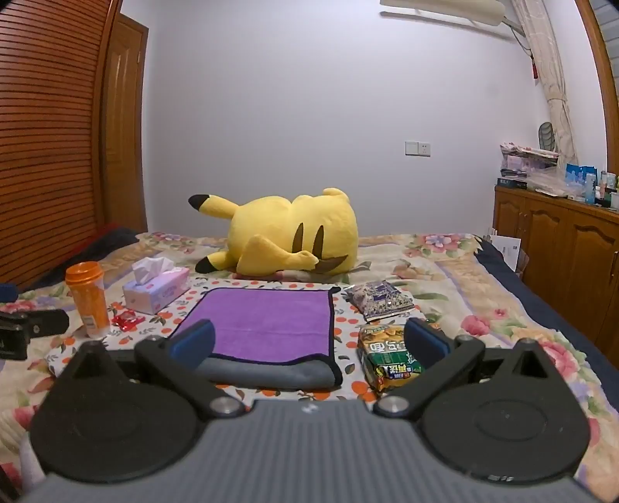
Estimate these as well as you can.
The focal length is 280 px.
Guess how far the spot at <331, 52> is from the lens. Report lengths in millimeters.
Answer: 1573 mm
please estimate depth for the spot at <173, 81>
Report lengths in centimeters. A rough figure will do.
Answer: 170 cm
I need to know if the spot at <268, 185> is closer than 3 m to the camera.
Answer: yes
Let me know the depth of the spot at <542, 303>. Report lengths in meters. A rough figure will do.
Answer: 0.59 m
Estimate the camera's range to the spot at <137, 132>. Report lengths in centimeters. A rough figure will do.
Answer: 174 cm
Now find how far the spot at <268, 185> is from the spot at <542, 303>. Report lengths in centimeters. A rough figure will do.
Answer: 169 cm
